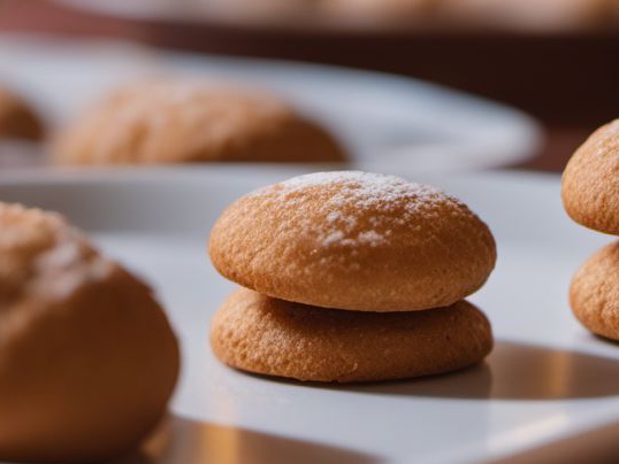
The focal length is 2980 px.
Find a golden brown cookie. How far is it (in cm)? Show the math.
Position in the image: (191, 129)
Opposite edges: (66, 129), (337, 140)
Size in pixels = √((337 - 66)² + (140 - 129)²) = 271 px
True size ≈ 5.4 cm
Depth = focal length · true size / size in pixels = 2980 · 5.4 / 271 = 59.4 cm
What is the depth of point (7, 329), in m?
0.390
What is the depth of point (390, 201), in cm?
44.5
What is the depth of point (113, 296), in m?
0.401
